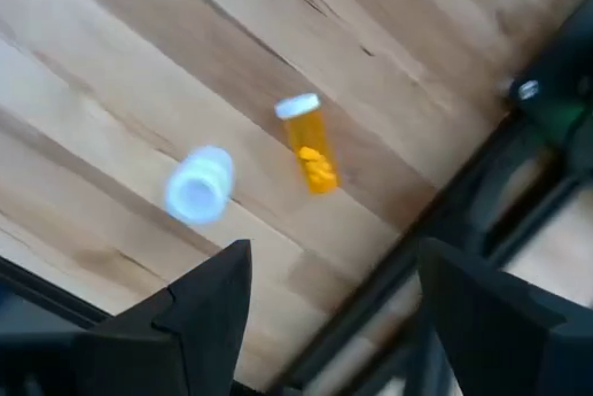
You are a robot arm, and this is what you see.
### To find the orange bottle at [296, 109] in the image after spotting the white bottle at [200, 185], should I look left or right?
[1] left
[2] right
[2] right

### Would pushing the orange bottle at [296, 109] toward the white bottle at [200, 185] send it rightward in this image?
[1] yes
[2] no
[2] no

